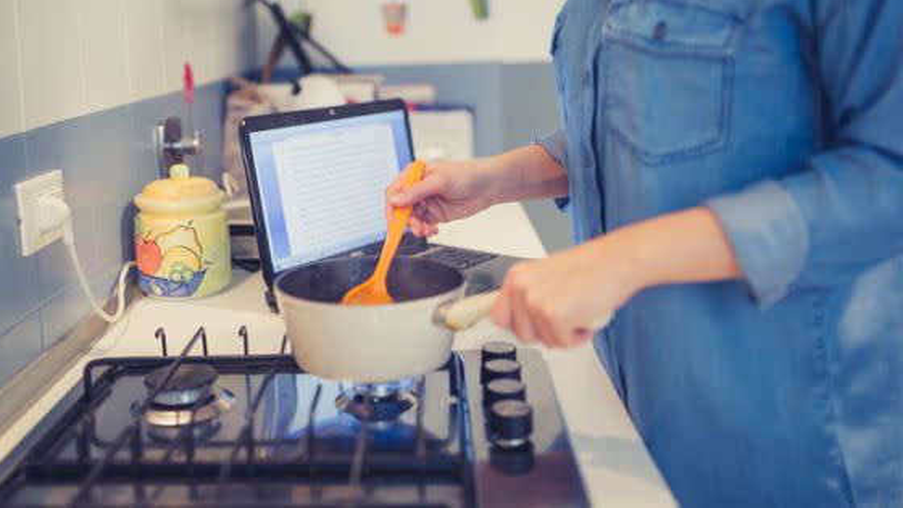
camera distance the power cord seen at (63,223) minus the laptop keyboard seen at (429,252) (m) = -0.5
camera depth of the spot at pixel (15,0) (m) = 1.6
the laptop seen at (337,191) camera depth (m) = 2.1
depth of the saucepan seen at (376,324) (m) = 1.4
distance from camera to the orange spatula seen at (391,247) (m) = 1.6
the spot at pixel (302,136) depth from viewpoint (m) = 2.0
